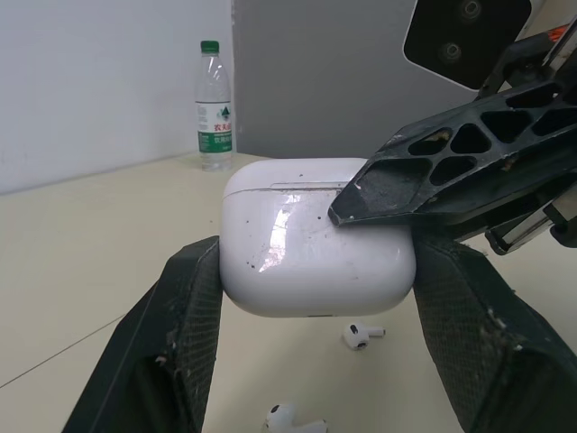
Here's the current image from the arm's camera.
[request] Find the depth of the spot at [335, 238].
(1) 0.026 meters (2) 0.088 meters (3) 0.048 meters
[reply] 2
[request] Estimate the distance between the camera and the spot at [382, 281].
(1) 0.085 meters (2) 0.041 meters
[reply] 1
[request] The spot at [302, 276] — depth?
(1) 0.085 meters (2) 0.193 meters (3) 0.128 meters (4) 0.056 meters
[reply] 1
[request] Tell me which of the spot at [489, 177] and the spot at [535, 213] is more distant from the lens.
(1) the spot at [535, 213] (2) the spot at [489, 177]
[reply] 1
